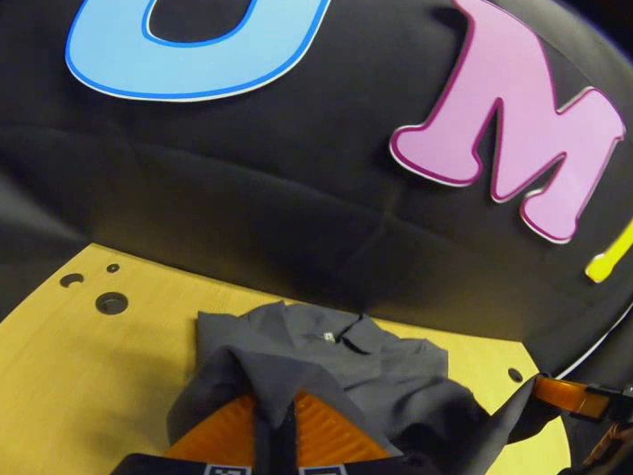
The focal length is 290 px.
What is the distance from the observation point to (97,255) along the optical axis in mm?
424

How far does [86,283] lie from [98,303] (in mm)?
59

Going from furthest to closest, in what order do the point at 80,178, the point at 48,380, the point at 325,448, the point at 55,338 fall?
1. the point at 80,178
2. the point at 55,338
3. the point at 48,380
4. the point at 325,448

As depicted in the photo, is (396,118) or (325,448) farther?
(396,118)

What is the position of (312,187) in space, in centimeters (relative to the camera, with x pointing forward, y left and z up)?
(31.6, 0.3, 6.4)

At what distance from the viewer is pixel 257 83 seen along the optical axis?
23.4cm

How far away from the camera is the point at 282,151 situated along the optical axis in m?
0.286

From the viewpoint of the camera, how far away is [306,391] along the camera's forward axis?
12.4cm

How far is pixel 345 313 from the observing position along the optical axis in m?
0.479

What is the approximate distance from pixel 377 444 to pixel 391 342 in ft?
1.266

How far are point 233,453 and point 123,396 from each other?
273mm

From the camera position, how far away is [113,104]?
0.231 metres

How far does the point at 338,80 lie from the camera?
23.6cm

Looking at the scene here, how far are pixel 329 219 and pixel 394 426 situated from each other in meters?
0.307

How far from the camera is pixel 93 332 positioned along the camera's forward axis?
0.284 m

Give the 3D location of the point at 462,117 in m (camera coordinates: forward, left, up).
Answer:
(0.247, -0.155, 0.143)

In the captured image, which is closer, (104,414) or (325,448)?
(325,448)

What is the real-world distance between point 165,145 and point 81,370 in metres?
0.325

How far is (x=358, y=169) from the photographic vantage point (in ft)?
0.981

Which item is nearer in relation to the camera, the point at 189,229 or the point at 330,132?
the point at 330,132

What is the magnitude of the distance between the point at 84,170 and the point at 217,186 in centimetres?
20.0

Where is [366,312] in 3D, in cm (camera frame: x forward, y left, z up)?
(48.4, -9.1, -14.6)

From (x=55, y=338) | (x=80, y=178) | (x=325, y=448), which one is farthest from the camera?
(x=80, y=178)
